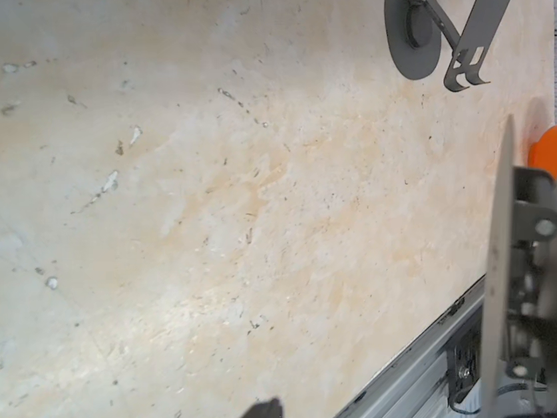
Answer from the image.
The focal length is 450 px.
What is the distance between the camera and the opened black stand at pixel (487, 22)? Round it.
0.31 m
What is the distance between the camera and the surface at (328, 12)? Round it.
0.29 m
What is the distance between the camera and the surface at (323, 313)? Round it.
0.32 m
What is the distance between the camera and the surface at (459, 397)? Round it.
0.45 m
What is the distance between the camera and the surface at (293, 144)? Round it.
0.29 m
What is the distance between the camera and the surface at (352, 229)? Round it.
0.33 m
